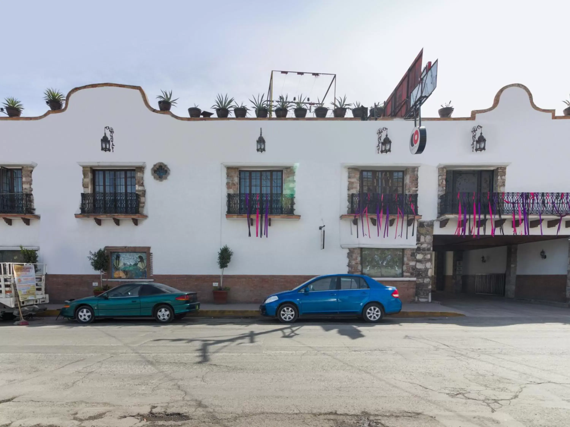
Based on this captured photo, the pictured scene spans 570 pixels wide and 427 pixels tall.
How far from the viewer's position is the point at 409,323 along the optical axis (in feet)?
36.4

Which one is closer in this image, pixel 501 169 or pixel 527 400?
pixel 527 400

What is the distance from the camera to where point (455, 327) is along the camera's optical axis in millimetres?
10414

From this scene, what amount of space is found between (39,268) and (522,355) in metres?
17.0

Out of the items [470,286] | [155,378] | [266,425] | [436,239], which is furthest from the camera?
[470,286]

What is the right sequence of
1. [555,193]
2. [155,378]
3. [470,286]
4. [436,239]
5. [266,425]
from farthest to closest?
[470,286] > [436,239] > [555,193] > [155,378] > [266,425]

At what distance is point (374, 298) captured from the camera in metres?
11.0

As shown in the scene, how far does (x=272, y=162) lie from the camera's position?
15.4 meters

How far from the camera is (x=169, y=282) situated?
15305 mm

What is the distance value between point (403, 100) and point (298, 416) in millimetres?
16162

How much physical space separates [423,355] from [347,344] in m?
1.59

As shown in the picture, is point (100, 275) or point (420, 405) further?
point (100, 275)

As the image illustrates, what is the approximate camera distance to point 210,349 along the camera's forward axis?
7.56 metres

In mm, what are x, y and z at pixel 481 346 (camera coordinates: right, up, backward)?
(4245, -2861, -7922)

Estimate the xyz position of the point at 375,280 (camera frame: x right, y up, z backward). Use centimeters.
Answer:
(331, -244, -1338)

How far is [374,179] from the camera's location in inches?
615

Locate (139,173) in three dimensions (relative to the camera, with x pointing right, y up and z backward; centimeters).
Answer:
(-610, 166, -1544)

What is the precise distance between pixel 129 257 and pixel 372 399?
13.2m

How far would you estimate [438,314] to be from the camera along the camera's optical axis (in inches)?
510

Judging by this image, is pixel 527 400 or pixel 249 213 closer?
pixel 527 400

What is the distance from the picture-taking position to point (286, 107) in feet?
51.8

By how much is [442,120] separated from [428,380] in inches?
481

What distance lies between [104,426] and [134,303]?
25.4 feet
